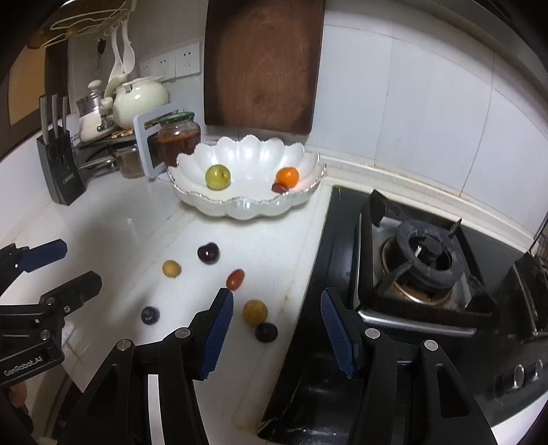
<question>Quick one: depth of the point at (x=186, y=308)? Use mm.</question>
<answer>215 mm</answer>
<question>What's the depth to the point at (x=438, y=302)? Use mm.</question>
<answer>208 mm</answer>
<question>The point at (x=201, y=155) is it farther from camera than the point at (x=242, y=377)?</question>
<answer>yep</answer>
<question>Does the point at (x=426, y=90) sit beyond the 700 mm mark from the camera?</question>
<answer>nope</answer>
<question>For this image, determine the depth of the point at (x=119, y=114). Use mm.</question>
<answer>342 mm</answer>
<question>Camera distance of the point at (x=225, y=144)? Use mm.</question>
<answer>443 mm</answer>
<question>how far is it the point at (x=201, y=155) to the point at (x=119, y=114)
Use mm.</question>
<answer>262 mm</answer>
